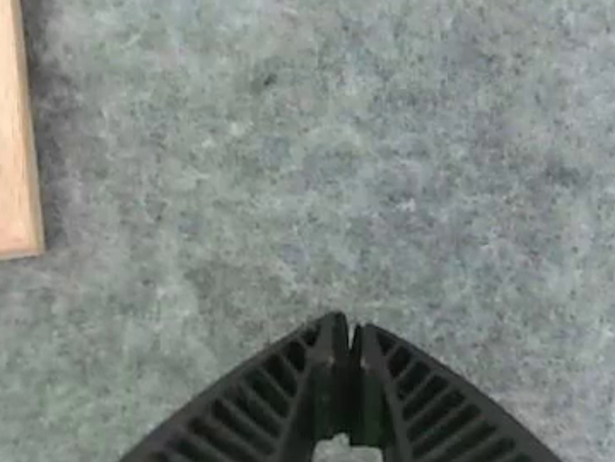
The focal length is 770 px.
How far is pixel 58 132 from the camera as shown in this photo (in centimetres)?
14.5

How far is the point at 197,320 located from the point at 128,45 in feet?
0.172

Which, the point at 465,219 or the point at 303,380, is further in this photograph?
the point at 465,219

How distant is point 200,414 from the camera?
0.341ft

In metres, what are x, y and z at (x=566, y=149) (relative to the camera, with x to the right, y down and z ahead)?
(0.055, -0.017, 0.158)

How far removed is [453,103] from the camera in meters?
0.156

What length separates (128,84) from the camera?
0.147m

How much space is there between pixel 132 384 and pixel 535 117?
0.095 meters

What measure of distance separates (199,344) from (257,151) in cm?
3.7

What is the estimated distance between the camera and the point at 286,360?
12.0 centimetres

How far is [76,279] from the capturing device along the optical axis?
14.2 centimetres

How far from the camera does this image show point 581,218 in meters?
0.157

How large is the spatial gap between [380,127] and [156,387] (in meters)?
0.064

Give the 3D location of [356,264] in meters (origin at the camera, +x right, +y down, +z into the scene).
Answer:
(0.009, 0.006, 0.149)

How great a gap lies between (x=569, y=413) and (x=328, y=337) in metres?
0.060

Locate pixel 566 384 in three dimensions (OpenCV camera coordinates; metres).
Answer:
(0.052, 0.031, 0.152)

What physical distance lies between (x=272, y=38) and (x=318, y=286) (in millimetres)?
49

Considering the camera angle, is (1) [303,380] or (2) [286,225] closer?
(1) [303,380]

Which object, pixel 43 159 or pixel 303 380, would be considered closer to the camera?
pixel 303 380

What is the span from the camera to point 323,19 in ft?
0.505

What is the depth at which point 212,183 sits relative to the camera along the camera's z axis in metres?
0.147
